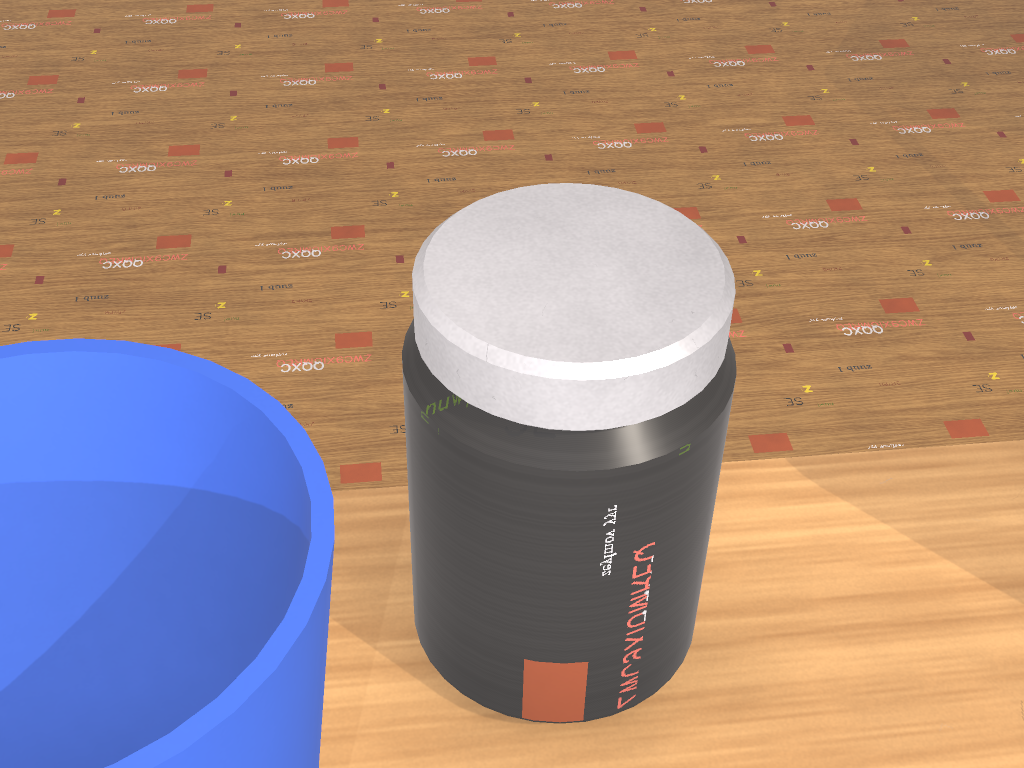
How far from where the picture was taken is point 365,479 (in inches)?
55.82

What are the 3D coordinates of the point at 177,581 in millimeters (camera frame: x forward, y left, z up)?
(227, 56, -33)

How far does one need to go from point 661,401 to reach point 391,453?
123.4 cm

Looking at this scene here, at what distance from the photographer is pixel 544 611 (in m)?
0.252

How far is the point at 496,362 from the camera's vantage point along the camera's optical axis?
0.721 feet

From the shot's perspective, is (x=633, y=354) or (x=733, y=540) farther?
(x=733, y=540)

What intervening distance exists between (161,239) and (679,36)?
0.921 metres

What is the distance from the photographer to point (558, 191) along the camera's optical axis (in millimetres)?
255

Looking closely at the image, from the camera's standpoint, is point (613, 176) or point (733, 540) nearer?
point (733, 540)

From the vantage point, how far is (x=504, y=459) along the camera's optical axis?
0.751ft

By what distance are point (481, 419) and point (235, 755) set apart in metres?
0.084

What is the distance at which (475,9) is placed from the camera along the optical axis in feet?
7.345

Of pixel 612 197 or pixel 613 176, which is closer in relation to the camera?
pixel 612 197

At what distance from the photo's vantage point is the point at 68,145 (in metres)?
1.901

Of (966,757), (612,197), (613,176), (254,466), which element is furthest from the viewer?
(613,176)

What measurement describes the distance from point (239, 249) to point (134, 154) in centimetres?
28.5

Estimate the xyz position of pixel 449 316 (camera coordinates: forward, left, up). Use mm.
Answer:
(226, 10, 11)

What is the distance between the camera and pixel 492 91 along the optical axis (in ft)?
6.677

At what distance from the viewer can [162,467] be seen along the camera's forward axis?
214 mm

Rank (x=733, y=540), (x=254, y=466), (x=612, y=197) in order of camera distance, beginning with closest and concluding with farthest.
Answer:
(x=254, y=466), (x=612, y=197), (x=733, y=540)

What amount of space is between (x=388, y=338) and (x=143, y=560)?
1.372 meters

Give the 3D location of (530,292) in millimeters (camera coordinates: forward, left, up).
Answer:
(231, -3, 16)

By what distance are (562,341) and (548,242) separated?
0.028 metres
